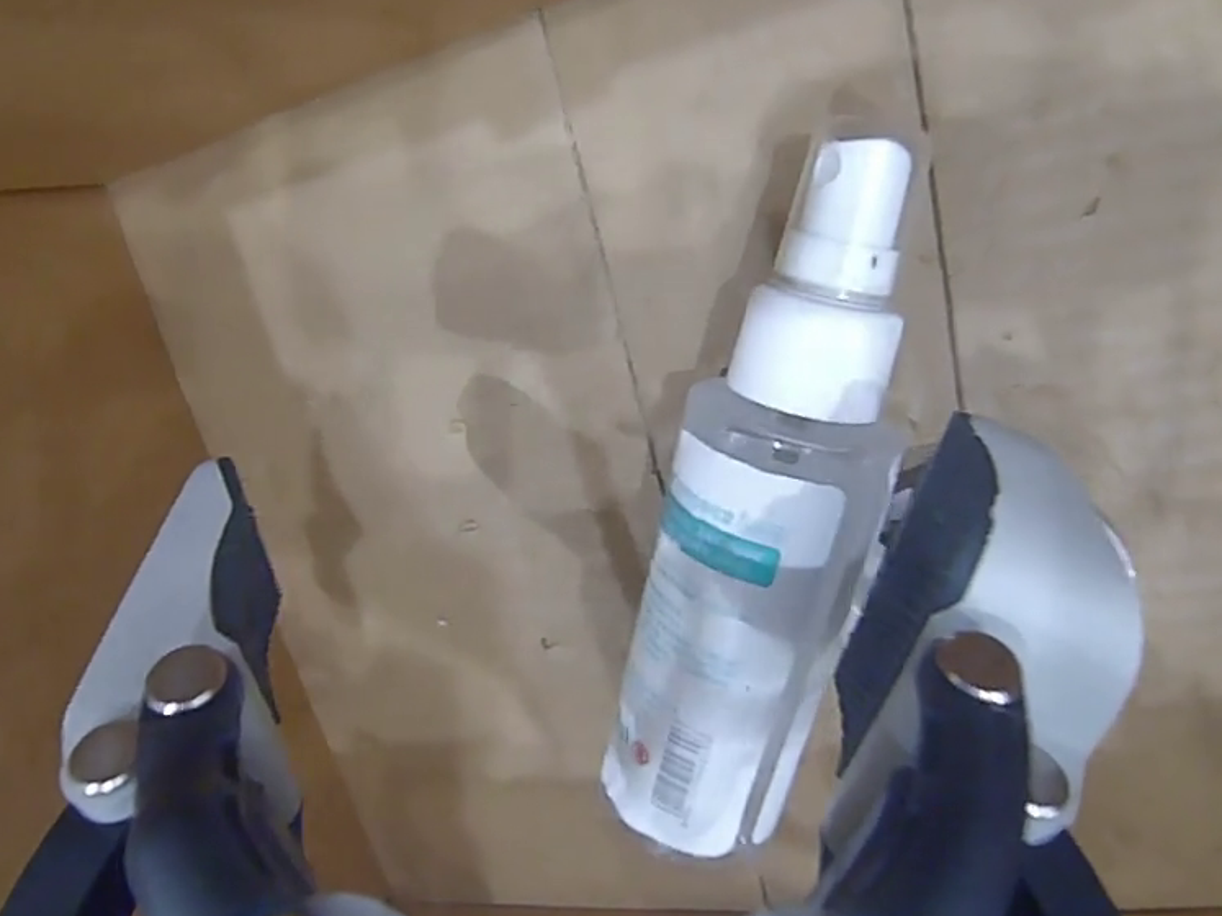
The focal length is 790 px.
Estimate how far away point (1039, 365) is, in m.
0.139
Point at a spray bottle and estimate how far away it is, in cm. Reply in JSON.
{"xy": [786, 458], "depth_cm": 11.6}
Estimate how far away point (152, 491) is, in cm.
18.3
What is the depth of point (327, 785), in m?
0.224
